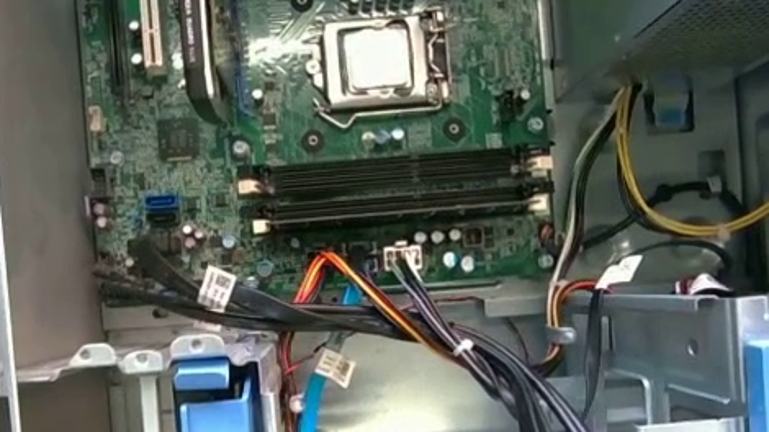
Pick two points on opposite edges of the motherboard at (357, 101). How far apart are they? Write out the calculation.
Real size ~ 24.5 cm
Edge pixels: (85, 101), (545, 101)
Apparent size = 545 - 85 = 460 px
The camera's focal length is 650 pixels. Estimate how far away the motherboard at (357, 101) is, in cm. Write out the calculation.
Distance from the camera = focal length * real size / apparent size = 650 * 24.5 / 460 = 34.6 cm
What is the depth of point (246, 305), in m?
0.279
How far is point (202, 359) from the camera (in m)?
0.209
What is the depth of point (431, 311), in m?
0.293
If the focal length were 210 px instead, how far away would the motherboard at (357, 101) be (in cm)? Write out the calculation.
Distance from the camera = focal length * real size / apparent size = 210 * 24.5 / 460 = 11.2 cm
